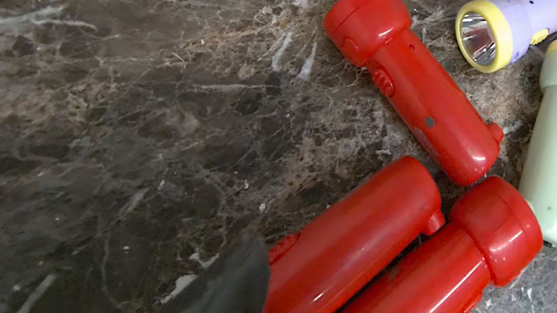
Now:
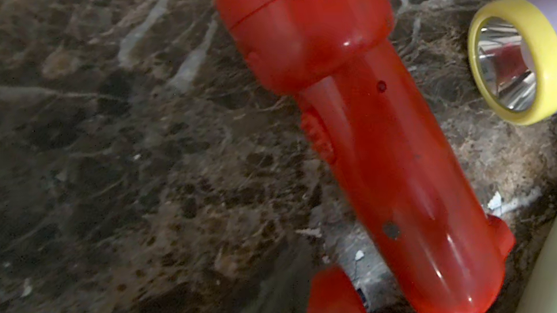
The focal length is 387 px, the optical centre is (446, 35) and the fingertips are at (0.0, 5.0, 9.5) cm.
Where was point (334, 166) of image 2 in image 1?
[394, 96]
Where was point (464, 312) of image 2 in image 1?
[481, 169]
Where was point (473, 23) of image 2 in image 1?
[457, 21]
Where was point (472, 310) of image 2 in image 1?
[484, 166]
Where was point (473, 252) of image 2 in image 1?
[477, 133]
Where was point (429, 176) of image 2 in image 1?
[445, 90]
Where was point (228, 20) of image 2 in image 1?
[331, 27]
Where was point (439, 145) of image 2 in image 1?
[447, 78]
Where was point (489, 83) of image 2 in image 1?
[471, 53]
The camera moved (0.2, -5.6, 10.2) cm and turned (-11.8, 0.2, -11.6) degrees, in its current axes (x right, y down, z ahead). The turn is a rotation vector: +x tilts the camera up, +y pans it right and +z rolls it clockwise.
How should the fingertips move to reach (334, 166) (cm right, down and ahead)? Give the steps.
In image 1: (394, 96)
Lens distortion: small
With the camera's turn undone = (394, 96) rotated by (11.8, -0.2, 11.6) degrees = (390, 5)
Disparity in y = 5 - 166 = -161 px
Pixels from centre = 5 - 35 = -30 px
Depth = (focal length * move down - pixels from centre * move ahead) / disparity = (387 * (-5.6) - (-30) * 10.2) / (-161) = (-2167.2 - (-306)) / (-161) = -1861.2 / (-161) = 11.6 cm
Right of the camera ≈ -3.4 cm
Down from the camera ≈ 3.7 cm
Offset = (right, down, depth) - fingertips = (-3.4, 3.7, 11.6) - (0.0, 5.0, 9.5) = (-3.4, -1.3, 2.1) cm
Is that point where the fingertips would close? no
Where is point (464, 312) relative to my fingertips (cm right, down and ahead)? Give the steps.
In image 1: (481, 169)
Lens distortion: small
With the camera's turn undone = (481, 169) rotated by (11.8, -0.2, 11.6) degrees = (459, 89)
Disparity in y = 89 - 312 = -223 px
Pixels from centre = 89 - 35 = 54 px
Depth = (focal length * move down - pixels from centre * move ahead) / disparity = (387 * (-5.6) - 54 * 10.2) / (-223) = (-2167.2 - 550.8) / (-223) = -2718 / (-223) = 12.2 cm
Right of the camera ≈ 0.5 cm
Down from the camera ≈ 8.2 cm
Offset = (right, down, depth) - fingertips = (0.5, 8.2, 12.2) - (0.0, 5.0, 9.5) = (0.5, 3.2, 2.7) cm
Is that point where the fingertips would close? no
